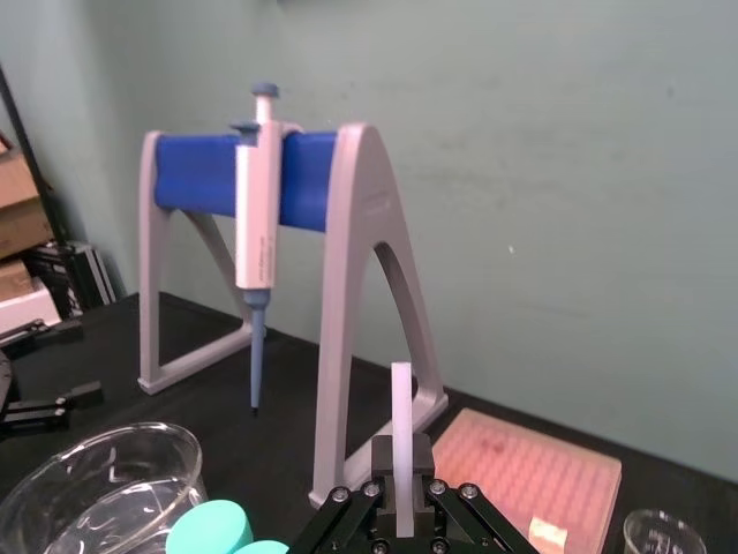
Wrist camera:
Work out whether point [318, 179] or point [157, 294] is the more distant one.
point [157, 294]

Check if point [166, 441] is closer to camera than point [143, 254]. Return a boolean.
true

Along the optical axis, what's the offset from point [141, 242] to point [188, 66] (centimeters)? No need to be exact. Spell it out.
forty-seven centimetres

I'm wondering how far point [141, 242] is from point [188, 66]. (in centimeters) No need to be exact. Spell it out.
sixty-four centimetres

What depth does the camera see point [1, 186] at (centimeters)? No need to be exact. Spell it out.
one hundred forty-one centimetres

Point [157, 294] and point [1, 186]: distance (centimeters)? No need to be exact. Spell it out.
one hundred thirty-four centimetres

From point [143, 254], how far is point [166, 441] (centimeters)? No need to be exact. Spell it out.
twenty-seven centimetres

